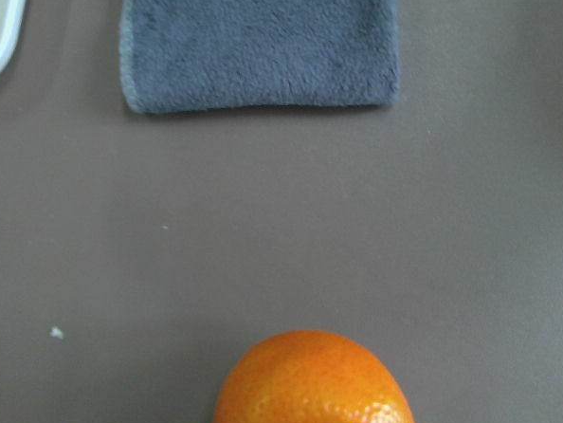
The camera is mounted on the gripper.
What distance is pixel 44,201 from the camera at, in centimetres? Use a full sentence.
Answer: The camera is separated from pixel 44,201 by 21.2 centimetres.
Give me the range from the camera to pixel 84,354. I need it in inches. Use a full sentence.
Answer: From where the picture was taken, pixel 84,354 is about 8.1 inches away.
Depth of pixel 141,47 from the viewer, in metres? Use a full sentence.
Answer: Measured from the camera, pixel 141,47 is 0.202 metres away.
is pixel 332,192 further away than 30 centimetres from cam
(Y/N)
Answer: N
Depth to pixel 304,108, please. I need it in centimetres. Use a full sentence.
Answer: In camera coordinates, pixel 304,108 has a depth of 20.8 centimetres.
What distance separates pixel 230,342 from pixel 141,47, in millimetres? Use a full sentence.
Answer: The distance from pixel 230,342 to pixel 141,47 is 143 millimetres.
